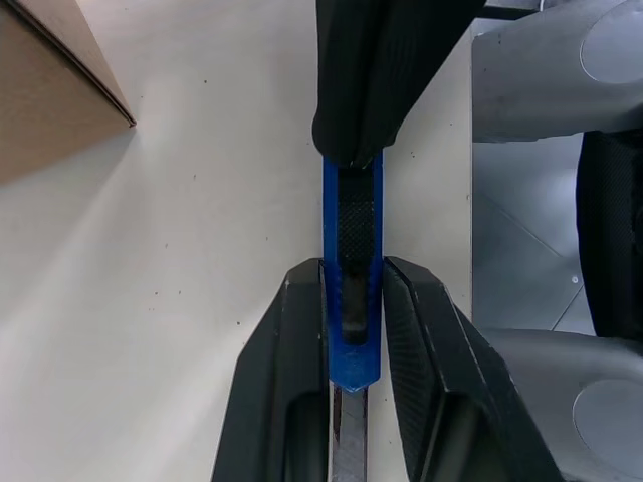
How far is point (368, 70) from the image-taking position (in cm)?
6.8

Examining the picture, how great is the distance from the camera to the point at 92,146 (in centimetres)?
11.3

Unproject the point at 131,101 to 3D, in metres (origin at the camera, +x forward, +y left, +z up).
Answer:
(0.113, 0.054, 0.041)

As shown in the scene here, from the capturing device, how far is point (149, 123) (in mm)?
113

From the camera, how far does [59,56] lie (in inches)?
2.73

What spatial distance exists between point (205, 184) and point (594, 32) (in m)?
0.281

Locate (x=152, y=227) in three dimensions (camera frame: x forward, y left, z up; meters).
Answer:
(0.112, 0.048, 0.004)

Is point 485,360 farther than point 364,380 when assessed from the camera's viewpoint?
No

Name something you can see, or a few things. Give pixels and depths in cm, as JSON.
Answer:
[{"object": "blue cutter", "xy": [352, 291], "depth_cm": 9.7}]

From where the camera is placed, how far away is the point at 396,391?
0.079 metres

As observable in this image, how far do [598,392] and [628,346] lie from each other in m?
0.039

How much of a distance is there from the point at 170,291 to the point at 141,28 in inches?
3.04

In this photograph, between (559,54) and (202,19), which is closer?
(202,19)

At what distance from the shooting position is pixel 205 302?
0.111 meters

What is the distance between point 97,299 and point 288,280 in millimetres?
61

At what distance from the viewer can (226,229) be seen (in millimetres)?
111

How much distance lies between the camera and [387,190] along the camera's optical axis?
0.358 feet

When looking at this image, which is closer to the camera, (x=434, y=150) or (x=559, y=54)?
(x=434, y=150)
